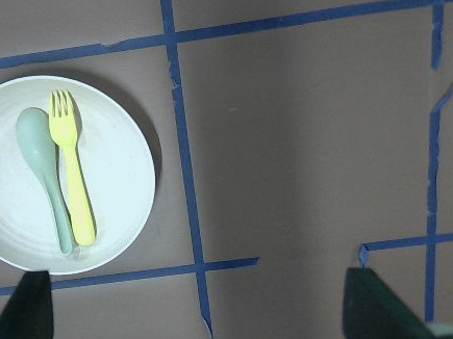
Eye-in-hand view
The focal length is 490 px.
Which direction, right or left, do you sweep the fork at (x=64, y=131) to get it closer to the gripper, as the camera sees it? right
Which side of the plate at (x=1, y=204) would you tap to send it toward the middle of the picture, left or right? left
